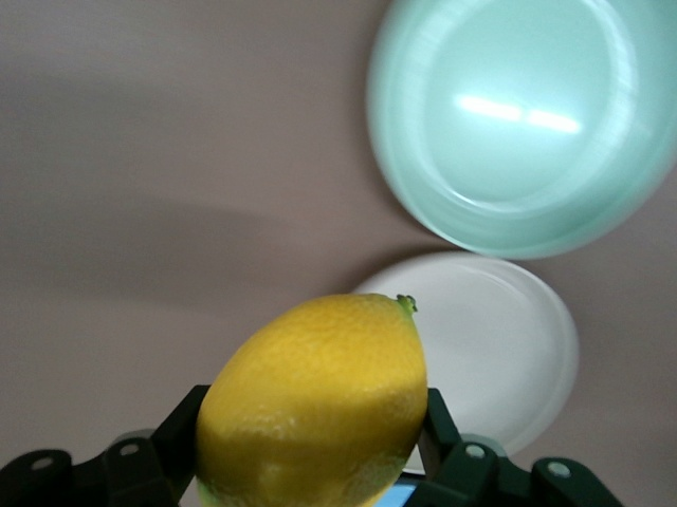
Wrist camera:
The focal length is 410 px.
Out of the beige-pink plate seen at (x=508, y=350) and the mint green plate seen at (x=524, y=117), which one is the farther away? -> The beige-pink plate.
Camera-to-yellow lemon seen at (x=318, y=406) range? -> 11.9 cm.
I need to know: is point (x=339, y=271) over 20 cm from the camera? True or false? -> True.
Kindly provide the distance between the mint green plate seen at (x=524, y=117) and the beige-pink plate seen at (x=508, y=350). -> 17.9 cm.
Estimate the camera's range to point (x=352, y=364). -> 12.7 cm.
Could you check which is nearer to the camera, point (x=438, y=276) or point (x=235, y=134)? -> Point (x=235, y=134).
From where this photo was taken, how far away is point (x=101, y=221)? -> 26.6 cm.
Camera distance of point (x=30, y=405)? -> 30.2 cm.
